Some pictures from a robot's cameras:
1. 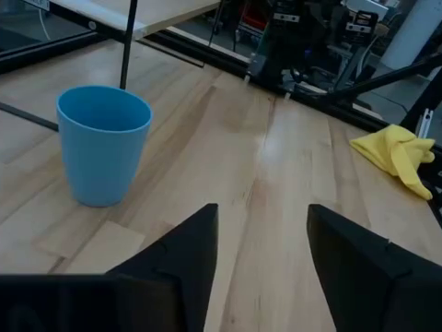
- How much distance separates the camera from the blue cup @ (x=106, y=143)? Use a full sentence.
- In camera coordinates, the blue cup @ (x=106, y=143) has a depth of 25.7 cm.
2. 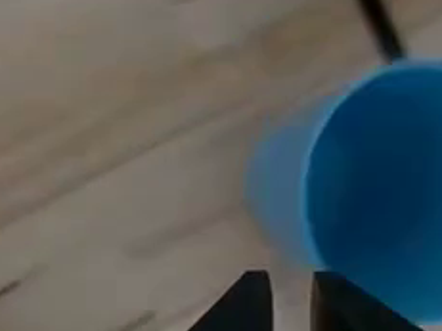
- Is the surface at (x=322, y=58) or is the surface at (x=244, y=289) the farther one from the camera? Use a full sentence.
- Comparing the surface at (x=244, y=289) and the surface at (x=322, y=58), the more distant object is the surface at (x=322, y=58).
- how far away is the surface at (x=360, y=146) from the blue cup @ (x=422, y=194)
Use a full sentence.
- distance from the blue cup @ (x=422, y=194) to the surface at (x=360, y=146) is roughly 3.7 cm
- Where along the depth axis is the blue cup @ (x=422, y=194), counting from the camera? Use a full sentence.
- The distance from the camera to the blue cup @ (x=422, y=194) is 22.5 cm.
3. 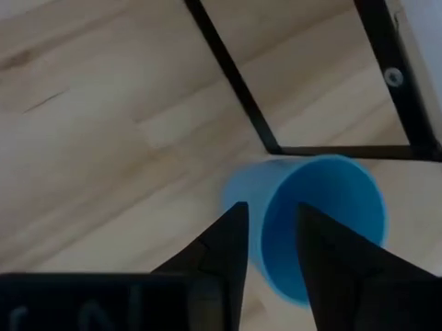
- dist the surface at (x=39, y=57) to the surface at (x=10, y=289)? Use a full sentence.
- The real-world distance between the surface at (x=39, y=57) and the surface at (x=10, y=289) is approximately 19.3 cm.
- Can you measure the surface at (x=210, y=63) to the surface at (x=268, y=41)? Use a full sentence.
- As the crow flies, the surface at (x=210, y=63) to the surface at (x=268, y=41) is 5.2 cm.
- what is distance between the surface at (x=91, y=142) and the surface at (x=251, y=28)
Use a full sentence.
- Taking depth into account, the surface at (x=91, y=142) and the surface at (x=251, y=28) are 14.3 cm apart.
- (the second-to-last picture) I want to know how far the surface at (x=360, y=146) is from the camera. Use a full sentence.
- By my estimate, the surface at (x=360, y=146) is 25.3 cm from the camera.
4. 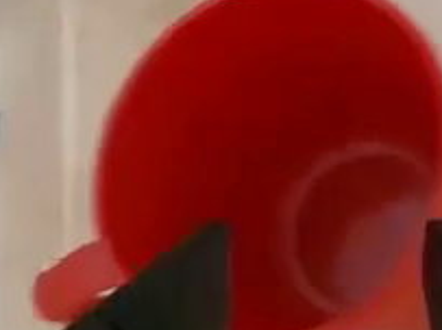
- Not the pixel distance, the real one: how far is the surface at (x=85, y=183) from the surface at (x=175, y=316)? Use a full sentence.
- The actual distance between the surface at (x=85, y=183) and the surface at (x=175, y=316) is close to 22.7 cm.
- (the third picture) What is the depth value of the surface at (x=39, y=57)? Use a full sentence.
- Relative to the camera, the surface at (x=39, y=57) sits at a depth of 19.0 cm.
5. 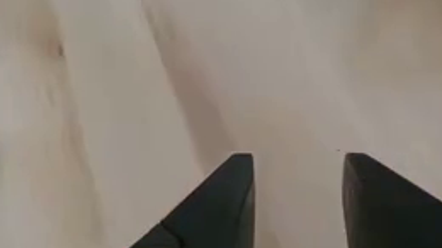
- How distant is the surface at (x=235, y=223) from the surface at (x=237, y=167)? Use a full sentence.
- The surface at (x=237, y=167) and the surface at (x=235, y=223) sit about 2.3 cm from each other.
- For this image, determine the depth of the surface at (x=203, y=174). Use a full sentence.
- Measured from the camera, the surface at (x=203, y=174) is 19.6 cm away.
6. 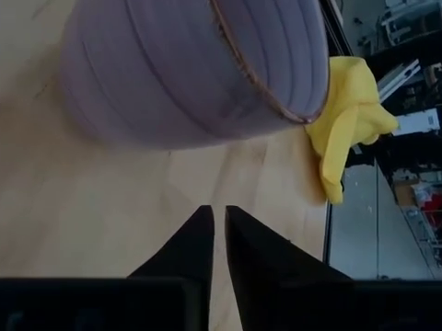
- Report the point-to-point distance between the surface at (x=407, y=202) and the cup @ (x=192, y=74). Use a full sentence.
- Between the surface at (x=407, y=202) and the cup @ (x=192, y=74), the distance is 518.4 cm.
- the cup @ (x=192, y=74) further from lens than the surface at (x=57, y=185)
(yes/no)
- no
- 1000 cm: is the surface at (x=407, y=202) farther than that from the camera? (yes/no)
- no
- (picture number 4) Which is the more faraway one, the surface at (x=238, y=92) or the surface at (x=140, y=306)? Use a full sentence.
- Of the surface at (x=238, y=92) and the surface at (x=140, y=306), the more remote from the camera is the surface at (x=238, y=92).
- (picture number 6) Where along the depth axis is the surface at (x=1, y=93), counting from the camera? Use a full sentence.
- By my estimate, the surface at (x=1, y=93) is 11.7 cm from the camera.
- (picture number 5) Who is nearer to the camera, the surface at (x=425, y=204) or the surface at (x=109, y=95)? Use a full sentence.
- Comparing the surface at (x=425, y=204) with the surface at (x=109, y=95), the nearer to the camera is the surface at (x=425, y=204).
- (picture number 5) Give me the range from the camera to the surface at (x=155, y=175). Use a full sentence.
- The estimated depth of the surface at (x=155, y=175) from the camera is 20.7 cm.
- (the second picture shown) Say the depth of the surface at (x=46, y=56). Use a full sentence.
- The distance between the lens and the surface at (x=46, y=56) is 24.6 cm.
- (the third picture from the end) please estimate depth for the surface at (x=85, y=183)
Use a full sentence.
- By my estimate, the surface at (x=85, y=183) is 29.5 cm from the camera.
